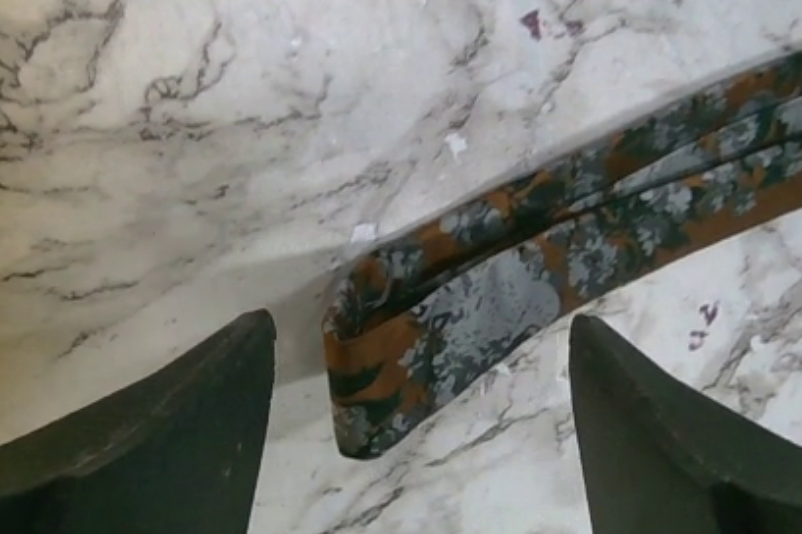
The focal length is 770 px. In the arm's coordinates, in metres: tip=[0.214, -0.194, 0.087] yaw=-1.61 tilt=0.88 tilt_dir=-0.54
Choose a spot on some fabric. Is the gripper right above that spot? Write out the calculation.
Fabric: pixel (446, 297)
Spot straight below the gripper: (295, 270)
Offset right in the picture ~ 0.029 m
Offset up in the picture ~ -0.005 m
Picture right, in the arm's axes = (cos(yaw), sin(yaw)) = (cos(-1.61), sin(-1.61)) = (-0.039, -0.999)
Picture up, in the arm's axes = (-sin(yaw), cos(yaw)) = (0.999, -0.039)
Move = offset right * picture right + offset up * picture up = 0.029 * (-0.039, -0.999) + (-0.005) * (0.999, -0.039) = (-0.006, -0.029) m
New position = tip + move = (0.214, -0.194) + (-0.006, -0.029) = (0.208, -0.223) m
Length of the move = sqrt((-0.006)**2 + (-0.029)**2) = 0.030 m
Lined up (within 0.02 m)? 0.030 >= 0.02, so no
